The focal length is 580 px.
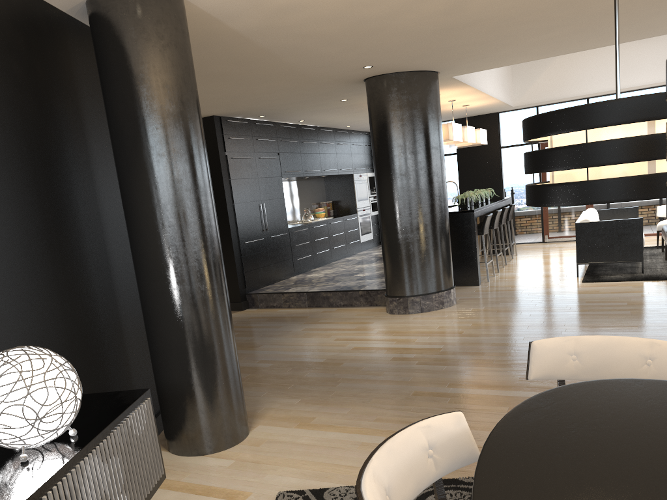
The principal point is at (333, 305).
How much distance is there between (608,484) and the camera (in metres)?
1.38

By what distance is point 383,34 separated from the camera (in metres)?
4.70

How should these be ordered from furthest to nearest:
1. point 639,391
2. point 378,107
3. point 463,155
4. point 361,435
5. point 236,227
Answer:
point 463,155 > point 236,227 > point 378,107 > point 361,435 > point 639,391

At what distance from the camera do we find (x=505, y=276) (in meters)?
8.63

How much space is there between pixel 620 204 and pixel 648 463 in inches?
510

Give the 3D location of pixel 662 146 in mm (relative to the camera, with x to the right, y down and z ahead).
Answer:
(828, -398, 1447)

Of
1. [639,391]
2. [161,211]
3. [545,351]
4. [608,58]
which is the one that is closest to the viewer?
[639,391]

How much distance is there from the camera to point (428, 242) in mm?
6743

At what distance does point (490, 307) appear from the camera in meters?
6.73

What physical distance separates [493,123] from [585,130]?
11.0 meters

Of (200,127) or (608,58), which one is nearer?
(200,127)

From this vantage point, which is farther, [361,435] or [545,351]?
[361,435]

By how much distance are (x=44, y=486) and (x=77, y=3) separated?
2778mm

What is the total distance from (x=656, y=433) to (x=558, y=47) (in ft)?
18.3

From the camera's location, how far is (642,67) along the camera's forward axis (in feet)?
33.0

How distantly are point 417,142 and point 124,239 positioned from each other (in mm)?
3819

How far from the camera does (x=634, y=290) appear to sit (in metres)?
6.77

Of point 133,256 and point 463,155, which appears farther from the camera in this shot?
point 463,155

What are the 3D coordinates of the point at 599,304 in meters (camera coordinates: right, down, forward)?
(2.91, -0.01, 6.28)

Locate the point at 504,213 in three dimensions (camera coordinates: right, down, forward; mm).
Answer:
(2831, -1521, 9519)

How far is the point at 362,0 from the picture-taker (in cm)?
379

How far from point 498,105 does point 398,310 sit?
18.6 feet

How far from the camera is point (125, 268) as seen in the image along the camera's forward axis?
3824 mm
